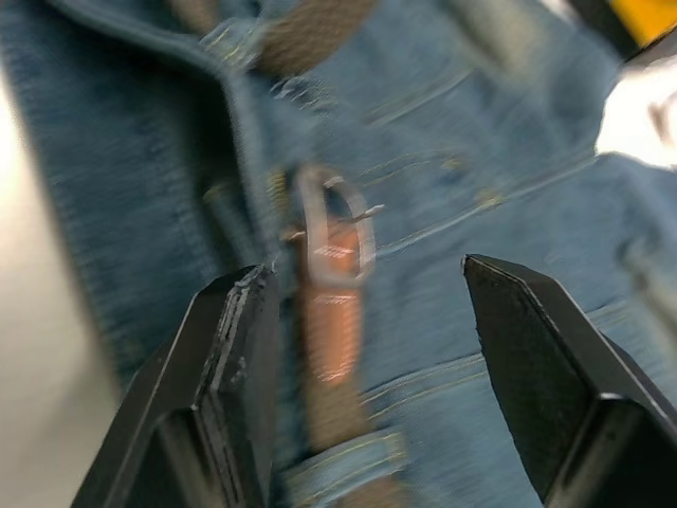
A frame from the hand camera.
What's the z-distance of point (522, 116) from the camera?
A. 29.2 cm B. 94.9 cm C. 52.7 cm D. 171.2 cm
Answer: A. 29.2 cm
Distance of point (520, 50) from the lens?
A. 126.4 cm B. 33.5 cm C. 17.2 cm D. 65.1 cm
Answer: B. 33.5 cm
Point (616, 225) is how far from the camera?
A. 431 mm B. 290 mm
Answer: B. 290 mm
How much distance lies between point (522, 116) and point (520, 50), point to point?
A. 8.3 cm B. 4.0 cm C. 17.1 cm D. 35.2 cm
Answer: A. 8.3 cm
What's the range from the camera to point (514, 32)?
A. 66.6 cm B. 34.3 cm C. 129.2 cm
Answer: B. 34.3 cm
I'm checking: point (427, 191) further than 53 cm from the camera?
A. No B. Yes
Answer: A. No
